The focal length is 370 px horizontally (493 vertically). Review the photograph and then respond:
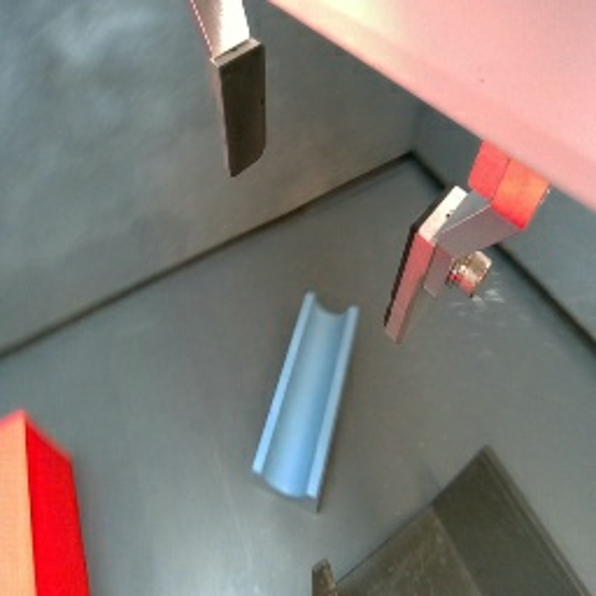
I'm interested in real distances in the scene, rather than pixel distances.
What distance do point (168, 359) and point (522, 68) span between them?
9.87 inches

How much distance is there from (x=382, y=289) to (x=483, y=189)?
199 mm

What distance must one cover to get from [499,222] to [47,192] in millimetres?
295

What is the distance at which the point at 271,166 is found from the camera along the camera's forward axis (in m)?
0.314

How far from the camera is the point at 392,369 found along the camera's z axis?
25.2 cm

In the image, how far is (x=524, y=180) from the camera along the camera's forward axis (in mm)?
80

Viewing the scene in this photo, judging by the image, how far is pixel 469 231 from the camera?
0.300ft

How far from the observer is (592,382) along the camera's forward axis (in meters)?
0.240

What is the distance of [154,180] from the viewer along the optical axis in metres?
0.288

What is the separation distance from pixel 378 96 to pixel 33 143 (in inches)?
11.16

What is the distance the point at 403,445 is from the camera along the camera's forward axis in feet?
0.743

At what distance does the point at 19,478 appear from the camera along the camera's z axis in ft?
0.580

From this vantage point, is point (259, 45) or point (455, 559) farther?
point (455, 559)

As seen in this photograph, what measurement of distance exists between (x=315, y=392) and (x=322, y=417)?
0.049 feet

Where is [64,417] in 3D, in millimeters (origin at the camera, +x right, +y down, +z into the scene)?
(-155, 60, 246)

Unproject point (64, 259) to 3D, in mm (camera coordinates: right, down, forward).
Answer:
(-172, -23, 274)

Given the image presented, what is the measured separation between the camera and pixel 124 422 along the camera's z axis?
0.796 feet

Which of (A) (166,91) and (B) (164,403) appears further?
(A) (166,91)

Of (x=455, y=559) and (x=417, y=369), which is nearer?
(x=455, y=559)

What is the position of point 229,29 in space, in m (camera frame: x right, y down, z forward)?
(-0.023, -0.075, 0.134)

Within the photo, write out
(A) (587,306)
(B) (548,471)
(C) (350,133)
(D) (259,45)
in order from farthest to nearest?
1. (C) (350,133)
2. (A) (587,306)
3. (B) (548,471)
4. (D) (259,45)

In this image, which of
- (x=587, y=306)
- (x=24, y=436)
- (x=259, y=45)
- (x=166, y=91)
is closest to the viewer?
(x=259, y=45)

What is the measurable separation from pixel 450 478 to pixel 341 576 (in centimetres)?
7.8
